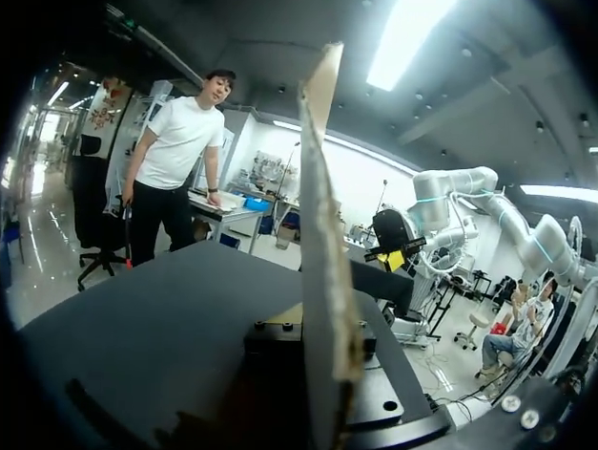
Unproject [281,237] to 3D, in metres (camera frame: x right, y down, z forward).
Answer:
(-0.330, 0.238, 3.850)

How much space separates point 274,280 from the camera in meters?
0.600

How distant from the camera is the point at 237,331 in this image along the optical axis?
33.2 cm

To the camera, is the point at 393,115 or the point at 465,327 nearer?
the point at 465,327

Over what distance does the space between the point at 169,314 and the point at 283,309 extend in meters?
0.271

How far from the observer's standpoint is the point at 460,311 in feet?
8.712

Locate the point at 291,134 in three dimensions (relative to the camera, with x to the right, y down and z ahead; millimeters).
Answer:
(-209, -2267, 4659)

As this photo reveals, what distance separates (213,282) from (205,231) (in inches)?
62.99

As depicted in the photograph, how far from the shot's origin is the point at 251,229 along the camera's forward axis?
3.672 metres

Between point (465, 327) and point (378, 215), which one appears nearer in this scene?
point (378, 215)

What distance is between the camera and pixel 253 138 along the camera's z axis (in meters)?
4.689

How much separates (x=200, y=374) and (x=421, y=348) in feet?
6.918

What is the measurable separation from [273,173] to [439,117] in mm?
3770

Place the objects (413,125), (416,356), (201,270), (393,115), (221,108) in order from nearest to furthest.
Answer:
(201,270) < (416,356) < (413,125) < (393,115) < (221,108)

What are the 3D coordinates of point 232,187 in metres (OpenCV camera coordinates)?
(-1.547, -0.866, 4.419)

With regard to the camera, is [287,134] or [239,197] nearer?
[239,197]

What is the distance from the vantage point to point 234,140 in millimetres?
4061

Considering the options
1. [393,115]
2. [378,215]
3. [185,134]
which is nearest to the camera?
[378,215]

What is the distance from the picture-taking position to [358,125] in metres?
3.983

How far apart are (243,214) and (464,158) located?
4893 mm

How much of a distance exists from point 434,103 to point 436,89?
25.8cm

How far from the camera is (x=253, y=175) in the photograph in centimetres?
475.1

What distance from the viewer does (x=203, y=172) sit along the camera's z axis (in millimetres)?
3395
